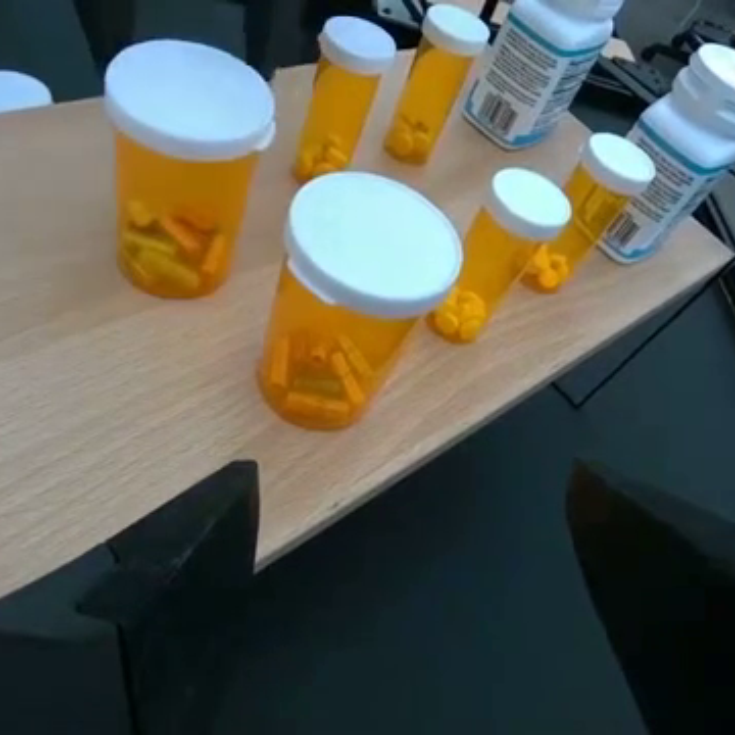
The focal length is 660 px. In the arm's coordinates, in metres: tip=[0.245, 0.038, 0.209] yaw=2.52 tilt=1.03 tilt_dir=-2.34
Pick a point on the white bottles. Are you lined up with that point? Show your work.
White bottles: pixel (540, 64)
Going straight down, the gripper lands at: (315, 619)
Offset right in the picture ≈ 0.085 m
Offset up in the picture ≈ 0.237 m
Picture right, in the arm's axes = (cos(yaw), sin(yaw)) = (cos(2.52), sin(2.52)) = (-0.813, 0.582)
Picture up, in the arm's axes = (-sin(yaw), cos(yaw)) = (-0.582, -0.813)
Move = offset right * picture right + offset up * picture up = 0.085 * (-0.813, 0.582) + 0.237 * (-0.582, -0.813) = (-0.207, -0.143) m
Goal = tip + move = (0.245, 0.038) + (-0.207, -0.143) = (0.038, -0.105) m
Length of the move = sqrt((-0.207)^2 + (-0.143)^2) = 0.252 m
Lined up (within 0.02 m)? 0.252 >= 0.02, so no
